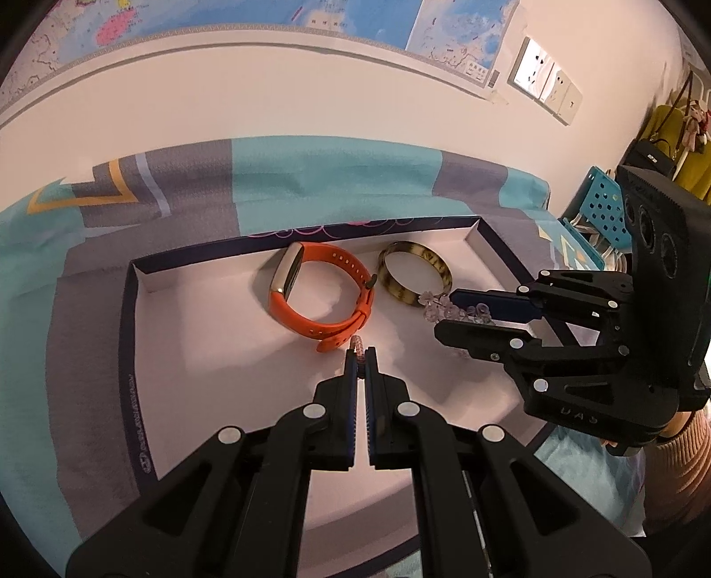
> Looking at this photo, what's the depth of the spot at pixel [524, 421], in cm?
Approximately 15.2 cm.
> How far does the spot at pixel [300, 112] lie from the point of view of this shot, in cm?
Approximately 21.9 cm.
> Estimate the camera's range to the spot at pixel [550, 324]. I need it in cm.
Approximately 19.7 cm.
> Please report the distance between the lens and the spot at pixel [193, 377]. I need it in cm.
Approximately 12.0 cm.
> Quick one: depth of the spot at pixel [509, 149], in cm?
Approximately 37.0 cm.
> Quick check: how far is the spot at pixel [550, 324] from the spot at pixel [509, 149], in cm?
Approximately 33.0 cm.
